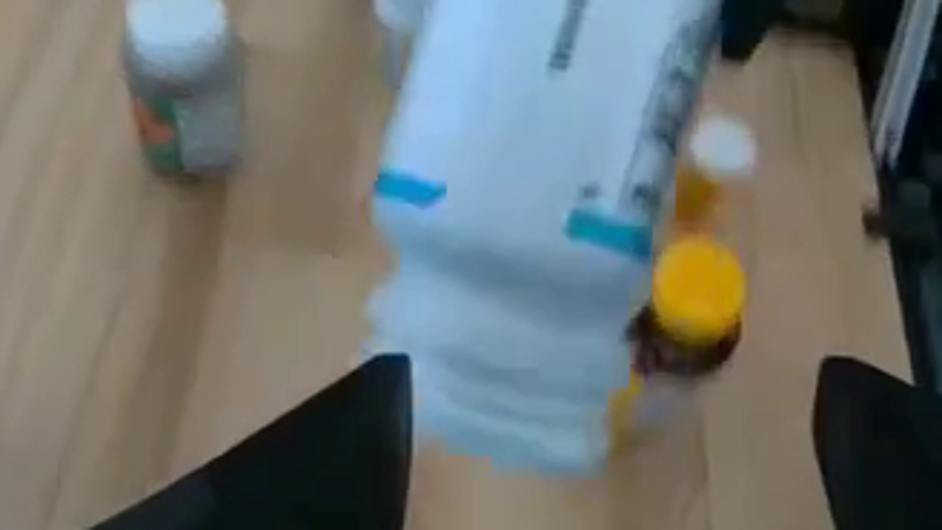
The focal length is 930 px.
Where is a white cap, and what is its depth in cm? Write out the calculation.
Location: (178, 32)
Edge pixels: (127, 30), (230, 30)
Apparent size = 230 - 127 = 103 px
Physical size ≈ 5.1 cm
Depth = focal length × physical size / apparent size = 930 × 5.1 / 103 = 46.0 cm
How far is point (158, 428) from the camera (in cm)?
48.3
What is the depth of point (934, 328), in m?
0.643
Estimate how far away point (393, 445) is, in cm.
9.3
